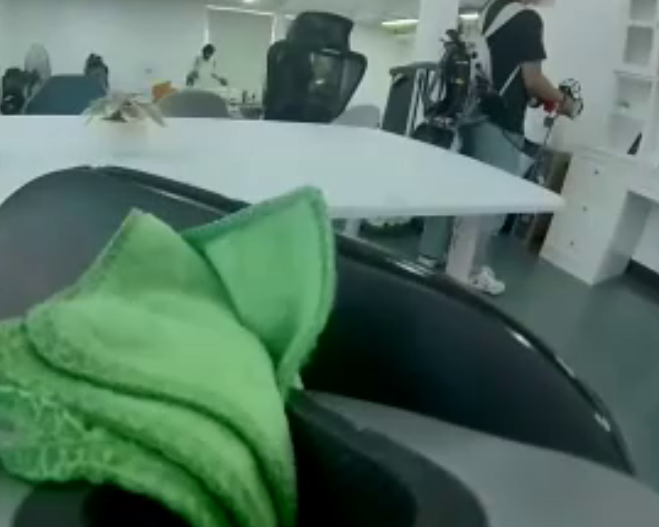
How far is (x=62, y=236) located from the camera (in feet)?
0.558

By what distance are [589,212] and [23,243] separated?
2.406m

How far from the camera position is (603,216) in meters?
1.862

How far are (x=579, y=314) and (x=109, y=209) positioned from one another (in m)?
2.037

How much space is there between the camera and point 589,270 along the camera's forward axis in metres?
1.957

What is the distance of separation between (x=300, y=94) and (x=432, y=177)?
1.163m

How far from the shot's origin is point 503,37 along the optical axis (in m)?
1.234

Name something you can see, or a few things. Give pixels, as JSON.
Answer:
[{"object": "cloth", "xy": [148, 373]}]

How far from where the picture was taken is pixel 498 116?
1358 mm

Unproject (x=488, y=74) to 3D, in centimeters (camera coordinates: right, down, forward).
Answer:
(64.0, -70.2, 129.8)

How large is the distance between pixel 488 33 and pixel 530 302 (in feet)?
4.013

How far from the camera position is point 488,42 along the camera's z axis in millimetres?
1267

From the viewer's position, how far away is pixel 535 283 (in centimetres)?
194.1

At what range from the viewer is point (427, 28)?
2473 mm

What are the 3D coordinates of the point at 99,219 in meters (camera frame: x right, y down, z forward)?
(-0.118, -0.020, 0.166)
